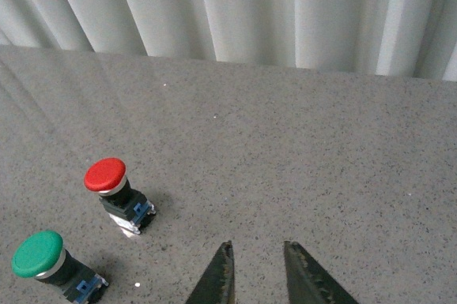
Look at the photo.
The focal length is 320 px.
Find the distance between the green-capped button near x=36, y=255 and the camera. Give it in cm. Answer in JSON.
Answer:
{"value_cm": 23.2}
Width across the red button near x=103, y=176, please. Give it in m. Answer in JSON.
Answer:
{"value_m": 0.038}
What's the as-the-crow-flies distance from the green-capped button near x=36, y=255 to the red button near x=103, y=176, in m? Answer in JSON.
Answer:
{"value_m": 0.082}
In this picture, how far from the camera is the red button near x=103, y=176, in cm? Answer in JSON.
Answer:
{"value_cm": 27.9}
